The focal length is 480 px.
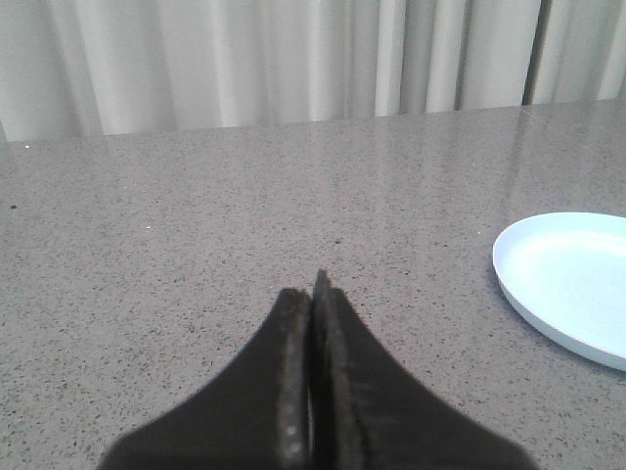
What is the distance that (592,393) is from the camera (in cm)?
29.6

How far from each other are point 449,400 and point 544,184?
1.091 ft

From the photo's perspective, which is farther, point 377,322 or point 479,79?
point 479,79

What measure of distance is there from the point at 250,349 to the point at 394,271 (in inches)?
12.88

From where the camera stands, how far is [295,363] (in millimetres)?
83

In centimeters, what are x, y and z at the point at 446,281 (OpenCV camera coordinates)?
(10.8, 5.5, 39.1)

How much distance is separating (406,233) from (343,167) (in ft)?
0.53

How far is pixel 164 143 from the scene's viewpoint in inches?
26.37

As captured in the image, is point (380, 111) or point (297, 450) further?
point (380, 111)

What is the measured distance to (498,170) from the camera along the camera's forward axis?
1.873 feet

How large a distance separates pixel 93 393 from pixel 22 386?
0.05 m

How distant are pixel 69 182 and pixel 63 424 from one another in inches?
13.93

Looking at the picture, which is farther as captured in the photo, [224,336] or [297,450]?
[224,336]

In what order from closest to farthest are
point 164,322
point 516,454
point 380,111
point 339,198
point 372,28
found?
point 516,454 → point 164,322 → point 339,198 → point 372,28 → point 380,111

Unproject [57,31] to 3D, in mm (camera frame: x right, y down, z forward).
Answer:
(-345, -244, 650)

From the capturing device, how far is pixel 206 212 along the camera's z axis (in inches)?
19.65

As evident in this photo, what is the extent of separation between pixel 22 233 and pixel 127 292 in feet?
0.53

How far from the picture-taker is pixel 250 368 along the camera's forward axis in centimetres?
8.0

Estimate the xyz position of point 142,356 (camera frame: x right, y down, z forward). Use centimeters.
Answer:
(-11.7, 9.8, 33.0)

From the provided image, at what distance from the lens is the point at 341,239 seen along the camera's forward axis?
1.473 feet

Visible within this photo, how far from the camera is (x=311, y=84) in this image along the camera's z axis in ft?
2.35

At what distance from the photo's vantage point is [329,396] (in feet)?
0.27

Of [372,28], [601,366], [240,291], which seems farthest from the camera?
[372,28]
